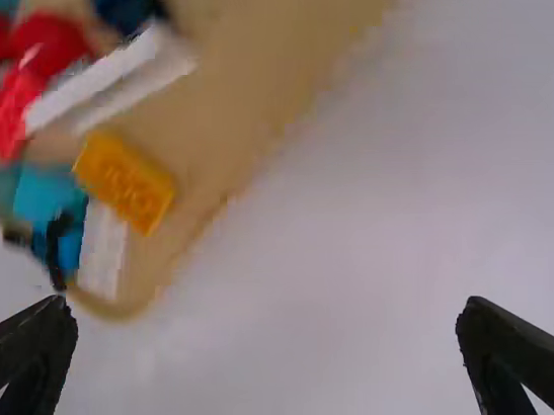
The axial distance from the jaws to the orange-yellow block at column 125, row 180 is 15.1 centimetres.
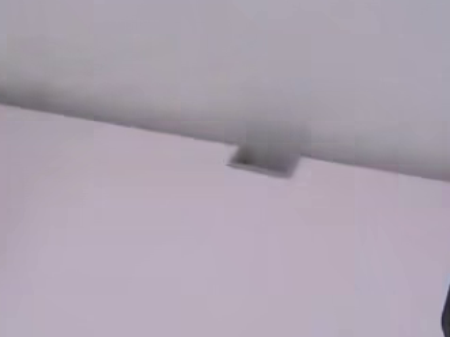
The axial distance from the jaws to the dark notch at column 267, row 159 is 38.5 centimetres.
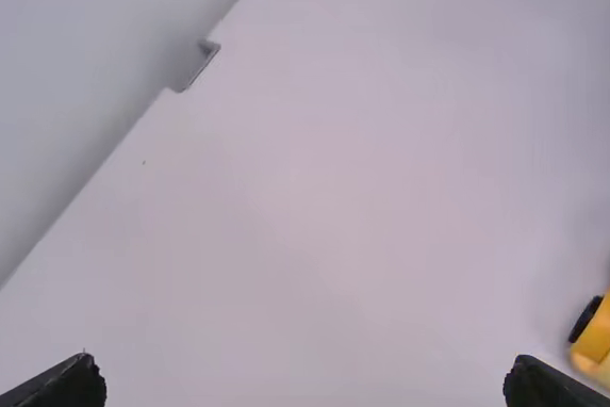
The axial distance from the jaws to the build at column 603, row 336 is 7.4 centimetres.
